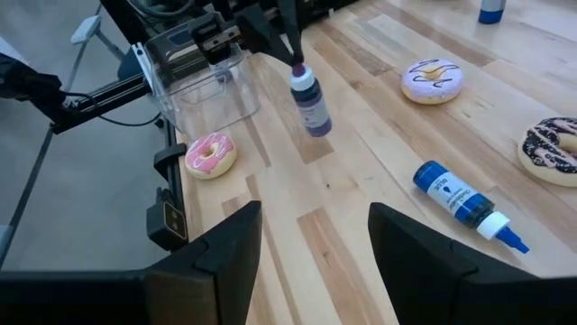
### the bottle located at [470, 207] how wide
1.3 inches.

### the bottle located at [470, 207] vs the donut located at [431, 86], which is further away
The donut.

